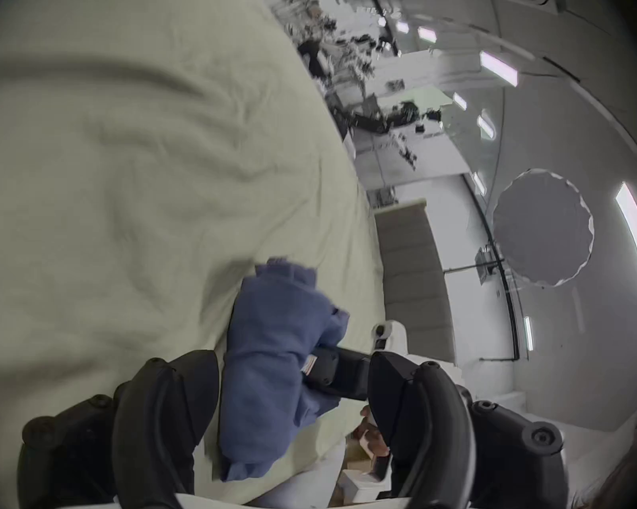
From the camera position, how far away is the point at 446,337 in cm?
96.4

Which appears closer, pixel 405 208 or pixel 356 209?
pixel 356 209

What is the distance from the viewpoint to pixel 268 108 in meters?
0.290

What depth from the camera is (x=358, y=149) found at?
3.575m

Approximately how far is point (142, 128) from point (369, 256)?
0.888m

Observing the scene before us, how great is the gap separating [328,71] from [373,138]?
143.0cm

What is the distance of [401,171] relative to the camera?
293.3cm

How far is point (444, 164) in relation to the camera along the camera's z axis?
8.765 feet

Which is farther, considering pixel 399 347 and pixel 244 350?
pixel 399 347

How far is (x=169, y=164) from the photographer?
123 millimetres

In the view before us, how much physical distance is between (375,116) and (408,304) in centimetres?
225.7

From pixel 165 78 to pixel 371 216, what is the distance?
4.343ft

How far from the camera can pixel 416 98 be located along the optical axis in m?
3.240

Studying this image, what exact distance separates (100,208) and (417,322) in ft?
3.995

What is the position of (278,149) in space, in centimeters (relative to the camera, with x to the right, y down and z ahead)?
(-5.4, -15.0, 29.5)

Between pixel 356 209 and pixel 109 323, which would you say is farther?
pixel 356 209

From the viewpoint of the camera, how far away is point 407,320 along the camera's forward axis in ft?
3.550

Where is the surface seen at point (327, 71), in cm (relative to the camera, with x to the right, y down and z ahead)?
(22.3, -306.0, 297.4)

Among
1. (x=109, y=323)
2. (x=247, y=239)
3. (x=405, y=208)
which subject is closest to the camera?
(x=109, y=323)

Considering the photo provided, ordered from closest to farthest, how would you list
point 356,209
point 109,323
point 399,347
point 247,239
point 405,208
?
point 109,323, point 247,239, point 399,347, point 356,209, point 405,208

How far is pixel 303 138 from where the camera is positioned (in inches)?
16.46

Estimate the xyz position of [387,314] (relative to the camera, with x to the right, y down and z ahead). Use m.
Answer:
(0.368, 0.313, 1.139)

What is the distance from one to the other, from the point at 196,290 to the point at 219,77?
0.230 meters
